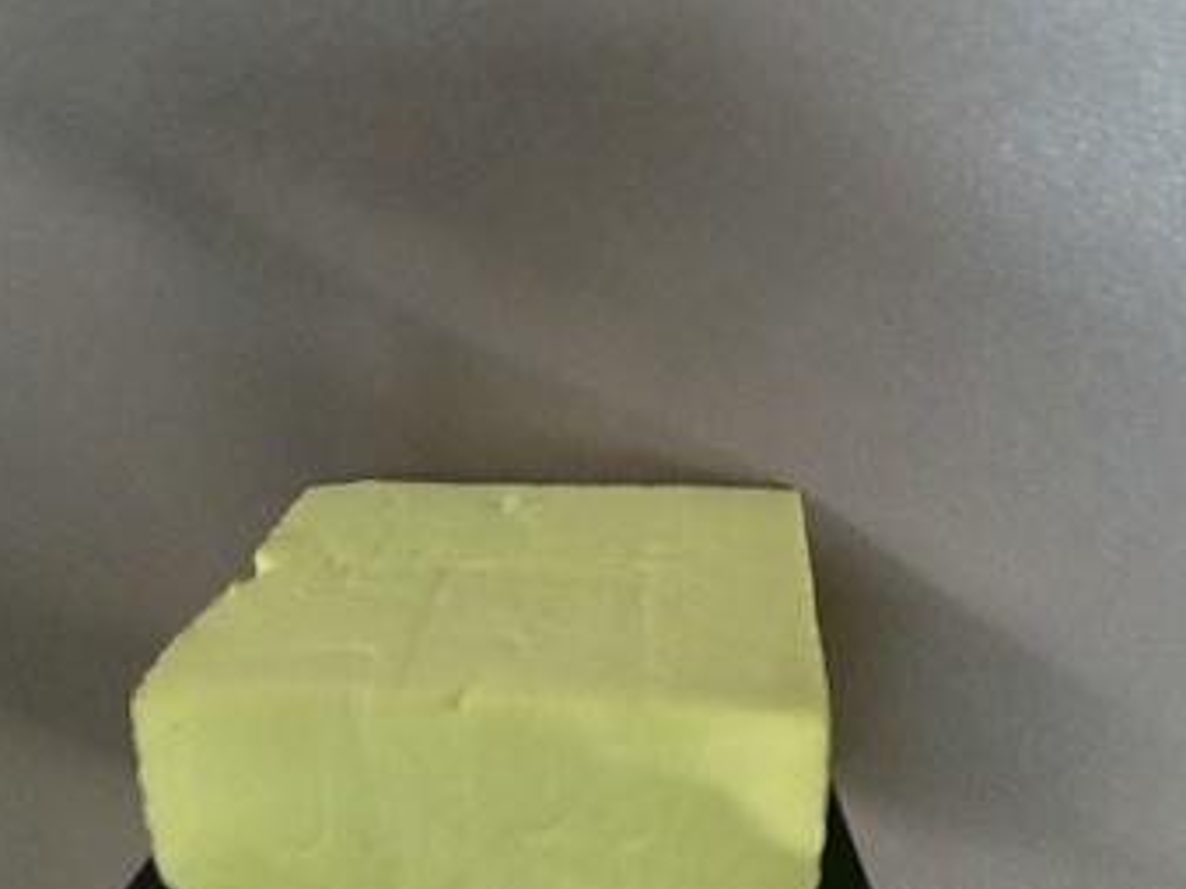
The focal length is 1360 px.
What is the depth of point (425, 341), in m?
0.169
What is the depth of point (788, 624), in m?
0.130
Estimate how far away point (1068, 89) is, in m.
0.152
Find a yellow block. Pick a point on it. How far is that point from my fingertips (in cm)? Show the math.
Where the fingertips would meet: pixel (517, 824), depth: about 16.4 cm
Yellow block: pixel (484, 764), depth: about 11.8 cm
Forward = object depth - fingertip depth = 11.8 - 16.4 = -4.6 cm
Right of the fingertips: about 0.0 cm
Down from the fingertips: about -2.2 cm
Distance = sqrt(forward^2 + right^2 + down^2) = sqrt((-4.6)^2 + 0.0^2 + (-2.2)^2) = 5.1 cm
